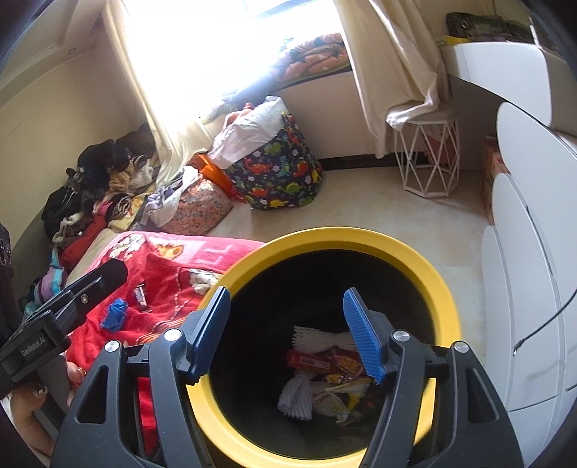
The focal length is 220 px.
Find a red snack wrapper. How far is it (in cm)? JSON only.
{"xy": [297, 359], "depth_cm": 31.5}
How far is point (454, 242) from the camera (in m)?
0.71
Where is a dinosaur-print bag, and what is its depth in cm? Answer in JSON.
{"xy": [281, 174], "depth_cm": 114.7}
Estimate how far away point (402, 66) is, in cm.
67.0
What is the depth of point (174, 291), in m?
0.33
